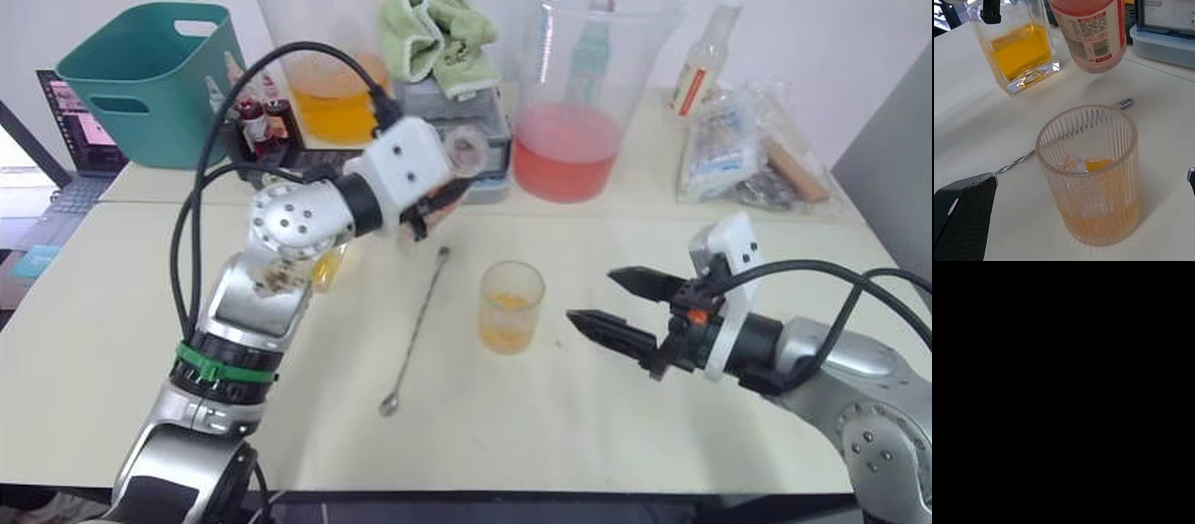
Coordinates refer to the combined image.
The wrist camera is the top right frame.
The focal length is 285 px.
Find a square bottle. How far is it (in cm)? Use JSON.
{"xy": [1016, 47], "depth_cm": 37.2}
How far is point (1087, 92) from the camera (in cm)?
37.8
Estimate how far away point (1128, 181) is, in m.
0.186
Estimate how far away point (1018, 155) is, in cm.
32.0
